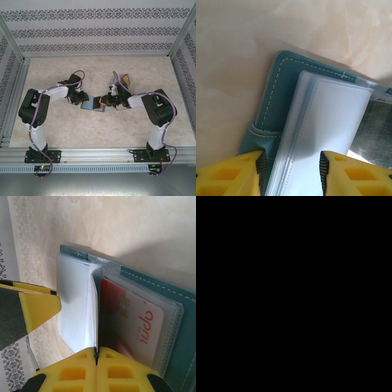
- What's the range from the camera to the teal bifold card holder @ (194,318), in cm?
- The depth is 6.9 cm.
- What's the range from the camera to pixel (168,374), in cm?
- The depth is 8.3 cm.
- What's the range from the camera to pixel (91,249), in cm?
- The depth is 13.5 cm.
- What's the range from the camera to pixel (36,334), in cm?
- The depth is 44.4 cm.
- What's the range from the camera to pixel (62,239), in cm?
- The depth is 18.1 cm.
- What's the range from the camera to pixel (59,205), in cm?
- The depth is 17.6 cm.
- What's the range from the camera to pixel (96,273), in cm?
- Pixel (96,273) sits about 12.0 cm away.
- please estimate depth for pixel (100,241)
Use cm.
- 12.3 cm, roughly.
